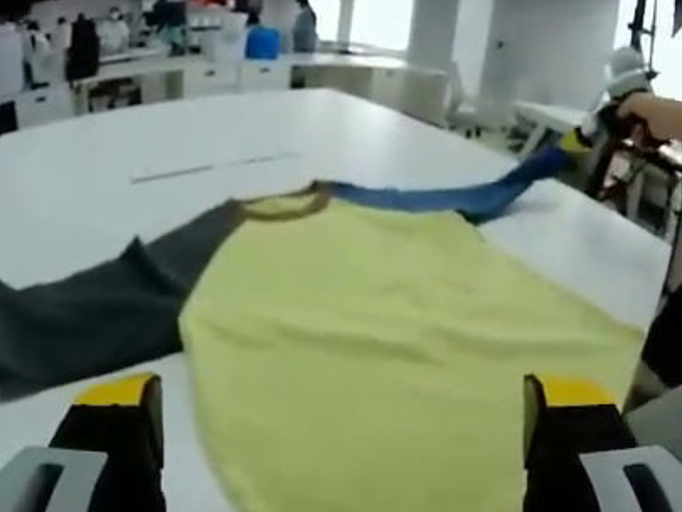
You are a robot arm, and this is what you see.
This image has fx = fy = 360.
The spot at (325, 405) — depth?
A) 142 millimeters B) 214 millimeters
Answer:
B) 214 millimeters
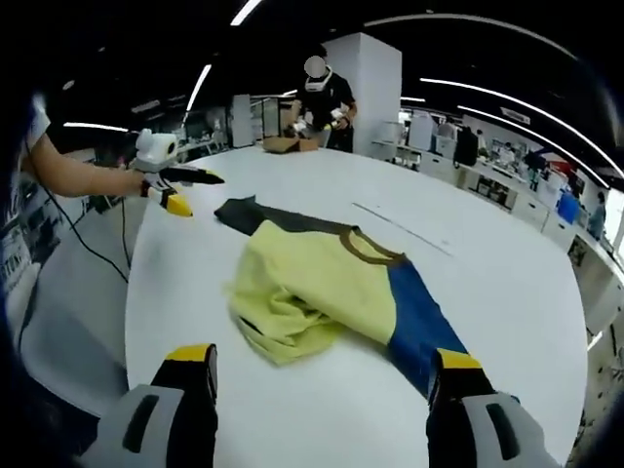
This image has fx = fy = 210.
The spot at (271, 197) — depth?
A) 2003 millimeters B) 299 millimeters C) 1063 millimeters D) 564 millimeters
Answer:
D) 564 millimeters
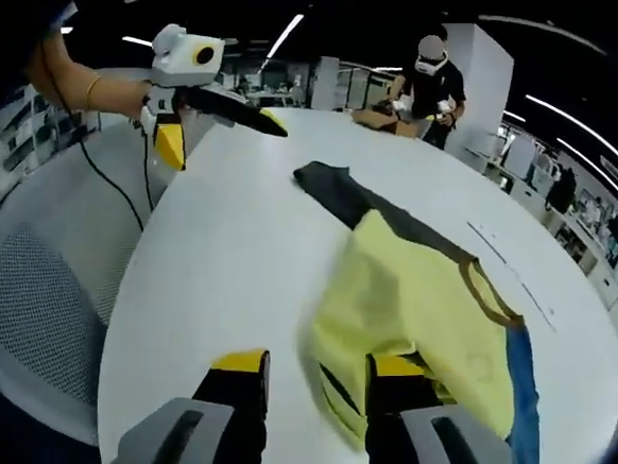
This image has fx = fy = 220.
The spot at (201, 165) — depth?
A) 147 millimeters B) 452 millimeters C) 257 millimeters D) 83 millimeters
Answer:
B) 452 millimeters
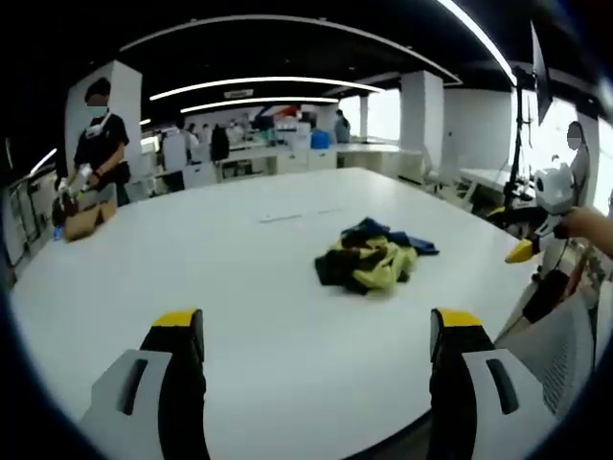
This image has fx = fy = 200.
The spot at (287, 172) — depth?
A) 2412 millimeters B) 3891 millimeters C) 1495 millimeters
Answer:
A) 2412 millimeters
